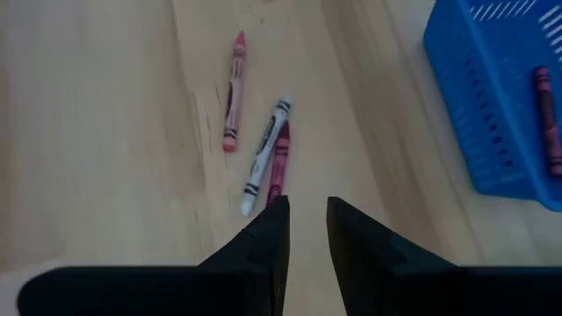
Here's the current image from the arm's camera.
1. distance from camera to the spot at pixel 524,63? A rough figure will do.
8 inches
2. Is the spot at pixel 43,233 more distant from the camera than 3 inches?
Yep
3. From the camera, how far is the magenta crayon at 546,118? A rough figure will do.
8 inches
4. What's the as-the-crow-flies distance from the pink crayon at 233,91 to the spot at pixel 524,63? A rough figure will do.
9 inches
